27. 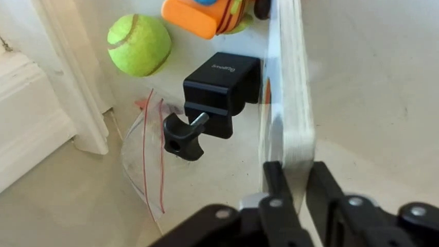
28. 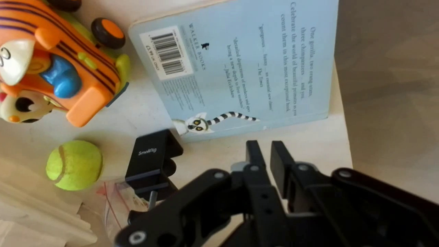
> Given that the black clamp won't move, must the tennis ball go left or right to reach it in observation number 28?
right
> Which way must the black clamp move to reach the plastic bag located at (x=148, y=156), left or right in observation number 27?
left
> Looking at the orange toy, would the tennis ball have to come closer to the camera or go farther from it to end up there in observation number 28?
closer
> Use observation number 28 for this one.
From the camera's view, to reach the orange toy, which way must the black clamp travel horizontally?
left
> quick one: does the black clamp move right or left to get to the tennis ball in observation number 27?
left
